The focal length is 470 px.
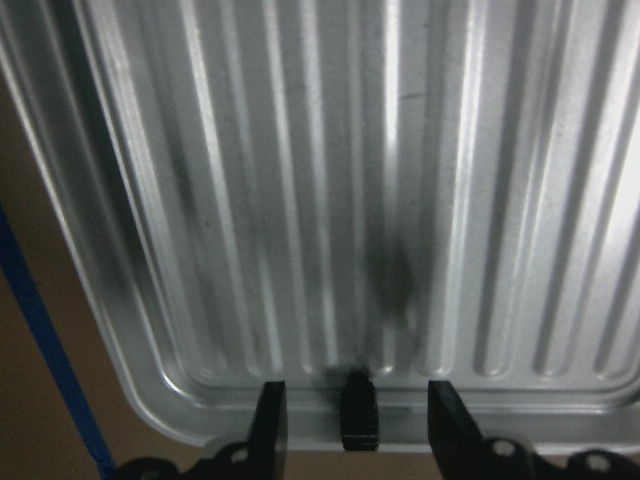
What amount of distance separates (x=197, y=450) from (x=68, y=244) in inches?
4.46

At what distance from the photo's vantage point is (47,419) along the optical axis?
20.3cm

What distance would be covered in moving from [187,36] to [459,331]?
0.125 meters

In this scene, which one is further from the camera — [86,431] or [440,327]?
[86,431]

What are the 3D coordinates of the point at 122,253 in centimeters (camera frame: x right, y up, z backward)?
(-6.6, -0.4, -15.4)

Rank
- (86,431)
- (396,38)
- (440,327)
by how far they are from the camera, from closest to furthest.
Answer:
(396,38)
(440,327)
(86,431)

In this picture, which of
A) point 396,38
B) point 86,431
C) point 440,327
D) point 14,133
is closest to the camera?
point 396,38

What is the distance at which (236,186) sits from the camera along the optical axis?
14.1 cm

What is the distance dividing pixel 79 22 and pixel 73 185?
47 mm

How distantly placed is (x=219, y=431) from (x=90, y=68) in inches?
5.31

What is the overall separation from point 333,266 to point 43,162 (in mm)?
92

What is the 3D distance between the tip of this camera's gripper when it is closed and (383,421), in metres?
0.022

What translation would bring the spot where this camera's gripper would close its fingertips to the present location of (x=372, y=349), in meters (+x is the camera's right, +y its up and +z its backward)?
(0.006, 0.018, -0.008)

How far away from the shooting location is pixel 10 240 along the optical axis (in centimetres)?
15.7

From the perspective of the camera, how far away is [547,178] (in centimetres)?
13.3

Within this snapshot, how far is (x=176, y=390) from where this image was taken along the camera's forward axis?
180 millimetres

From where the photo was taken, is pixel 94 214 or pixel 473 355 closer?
pixel 94 214

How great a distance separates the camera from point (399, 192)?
138 millimetres

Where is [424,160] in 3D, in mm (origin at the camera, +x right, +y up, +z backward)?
(29, 23, -133)

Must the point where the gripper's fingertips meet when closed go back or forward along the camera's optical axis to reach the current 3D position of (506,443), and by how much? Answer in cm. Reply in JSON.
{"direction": "back", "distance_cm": 4.9}

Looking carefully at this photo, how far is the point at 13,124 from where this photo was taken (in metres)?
0.137

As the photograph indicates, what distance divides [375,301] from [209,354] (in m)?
0.067

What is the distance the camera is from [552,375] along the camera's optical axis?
6.65 inches

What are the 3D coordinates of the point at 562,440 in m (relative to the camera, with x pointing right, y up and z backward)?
(0.089, -0.074, -0.171)

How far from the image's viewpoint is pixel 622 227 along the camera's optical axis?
0.139m

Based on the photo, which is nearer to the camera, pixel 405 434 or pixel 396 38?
pixel 396 38

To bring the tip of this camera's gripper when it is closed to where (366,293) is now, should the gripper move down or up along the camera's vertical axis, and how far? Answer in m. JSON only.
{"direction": "up", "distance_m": 0.040}
